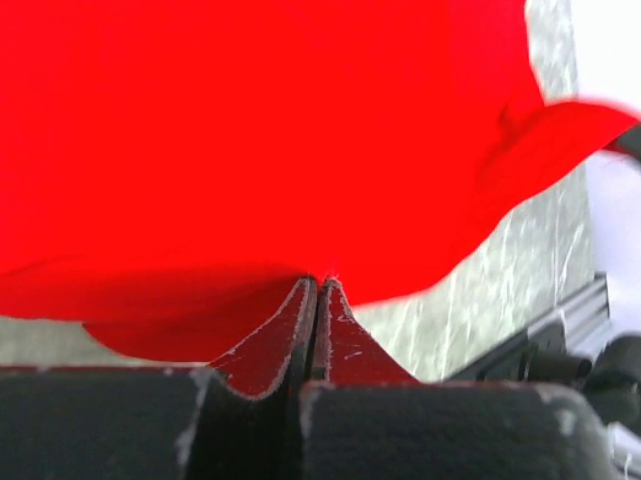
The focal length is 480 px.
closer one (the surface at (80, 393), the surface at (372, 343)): the surface at (80, 393)
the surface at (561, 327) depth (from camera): 0.605 m
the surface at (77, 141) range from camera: 0.220 m
